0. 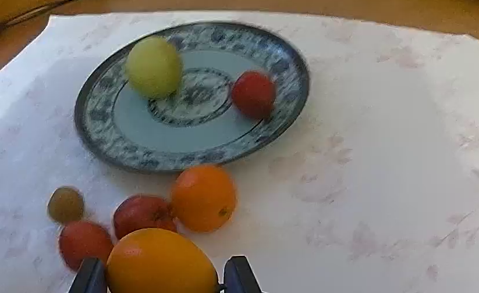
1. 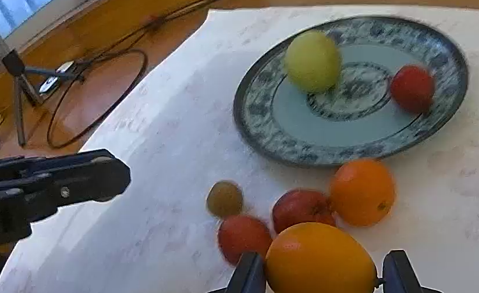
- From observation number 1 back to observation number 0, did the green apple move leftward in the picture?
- Yes.
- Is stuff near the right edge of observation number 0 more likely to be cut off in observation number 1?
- Yes.
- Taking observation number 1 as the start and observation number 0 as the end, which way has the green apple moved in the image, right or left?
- Left.
